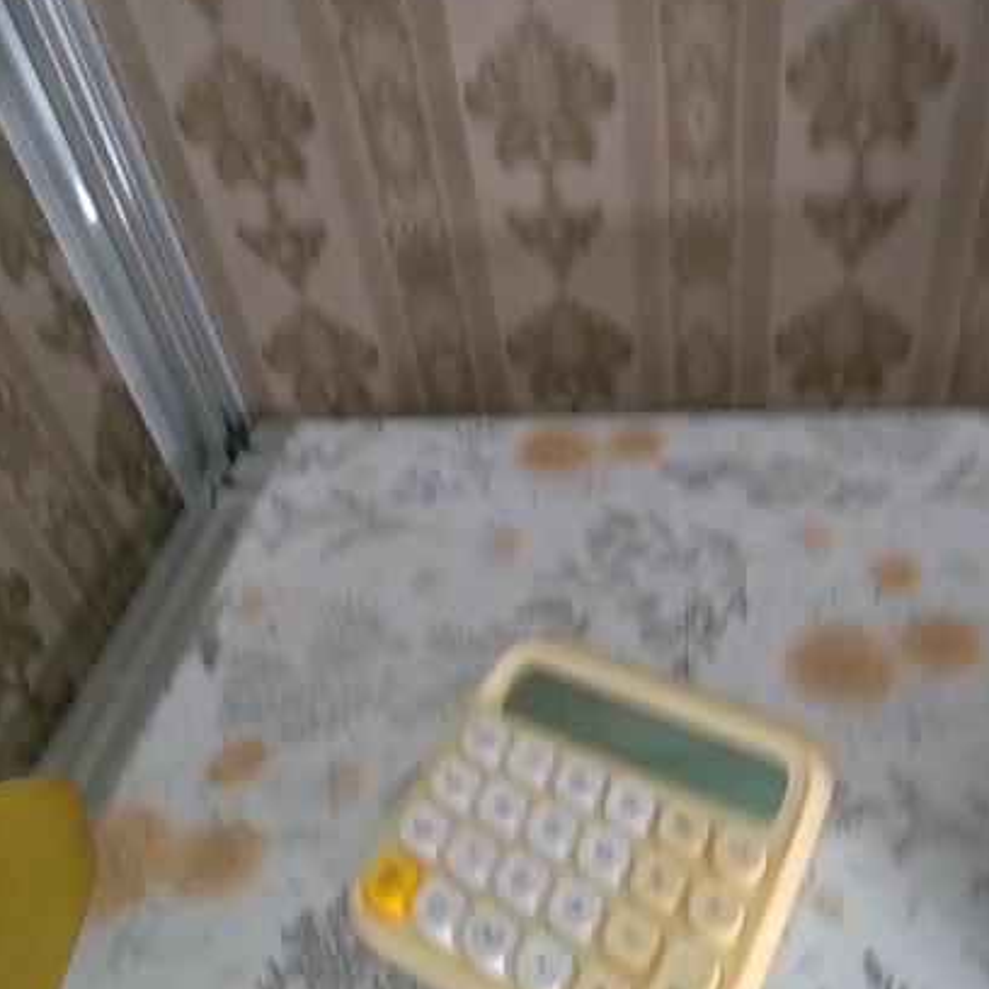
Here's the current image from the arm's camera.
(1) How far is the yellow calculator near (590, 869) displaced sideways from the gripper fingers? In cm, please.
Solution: The lateral offset of the yellow calculator near (590, 869) from the gripper fingertips is 1.3 cm right.
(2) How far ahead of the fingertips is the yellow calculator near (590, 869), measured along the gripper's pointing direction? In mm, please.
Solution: Looking down the gripper's axis, the fingertips are behind the yellow calculator near (590, 869) by 138 mm.
